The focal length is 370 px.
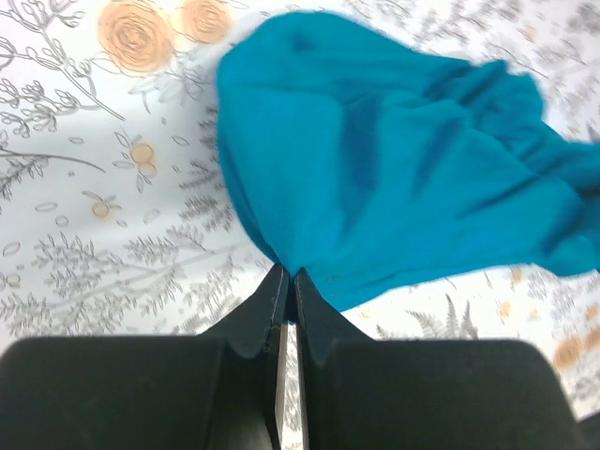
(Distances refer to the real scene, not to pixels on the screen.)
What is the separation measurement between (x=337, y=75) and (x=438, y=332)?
243 mm

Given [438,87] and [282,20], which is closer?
[282,20]

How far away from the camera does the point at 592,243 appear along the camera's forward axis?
0.261m

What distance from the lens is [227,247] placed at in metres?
0.253

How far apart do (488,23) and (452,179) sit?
143 mm

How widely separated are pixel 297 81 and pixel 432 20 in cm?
12.0

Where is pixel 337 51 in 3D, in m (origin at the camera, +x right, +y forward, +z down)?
(0.028, 0.229, -0.111)

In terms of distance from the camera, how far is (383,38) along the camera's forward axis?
239 mm

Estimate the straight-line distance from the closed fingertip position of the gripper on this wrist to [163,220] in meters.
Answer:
0.121

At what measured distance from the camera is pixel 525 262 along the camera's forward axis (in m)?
0.300

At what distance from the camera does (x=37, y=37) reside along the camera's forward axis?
0.192m

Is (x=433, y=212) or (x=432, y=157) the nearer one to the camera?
(x=432, y=157)

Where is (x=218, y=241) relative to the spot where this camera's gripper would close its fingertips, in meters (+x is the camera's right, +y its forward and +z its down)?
(-0.049, 0.101, -0.009)

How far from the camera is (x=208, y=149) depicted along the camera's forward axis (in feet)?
0.766

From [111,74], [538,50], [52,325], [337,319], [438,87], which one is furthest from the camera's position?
[538,50]

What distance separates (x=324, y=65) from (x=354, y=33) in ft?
0.098

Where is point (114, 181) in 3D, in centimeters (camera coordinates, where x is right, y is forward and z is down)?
(-10.7, 22.1, -2.8)

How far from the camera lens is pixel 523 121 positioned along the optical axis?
277 millimetres

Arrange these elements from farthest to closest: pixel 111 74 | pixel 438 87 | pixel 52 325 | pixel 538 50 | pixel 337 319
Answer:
1. pixel 538 50
2. pixel 438 87
3. pixel 52 325
4. pixel 111 74
5. pixel 337 319

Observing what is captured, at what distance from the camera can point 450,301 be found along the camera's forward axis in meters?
0.331

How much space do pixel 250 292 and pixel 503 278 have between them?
0.797 feet

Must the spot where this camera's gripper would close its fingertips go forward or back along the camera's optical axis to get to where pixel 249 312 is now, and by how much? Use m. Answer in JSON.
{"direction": "back", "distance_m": 0.056}

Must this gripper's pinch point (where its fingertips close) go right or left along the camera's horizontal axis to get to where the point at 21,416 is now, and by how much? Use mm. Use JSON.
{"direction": "left", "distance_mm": 20}

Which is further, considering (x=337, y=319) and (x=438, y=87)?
(x=438, y=87)

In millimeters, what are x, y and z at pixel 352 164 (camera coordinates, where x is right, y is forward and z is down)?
(32, 196, -34)

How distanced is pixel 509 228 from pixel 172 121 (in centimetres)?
23.6

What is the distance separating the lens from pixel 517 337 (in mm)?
372
